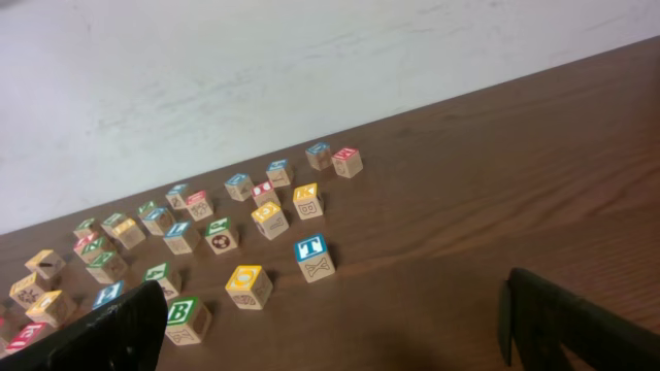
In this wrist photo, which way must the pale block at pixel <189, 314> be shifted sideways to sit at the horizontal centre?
right
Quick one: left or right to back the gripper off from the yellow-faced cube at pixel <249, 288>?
right
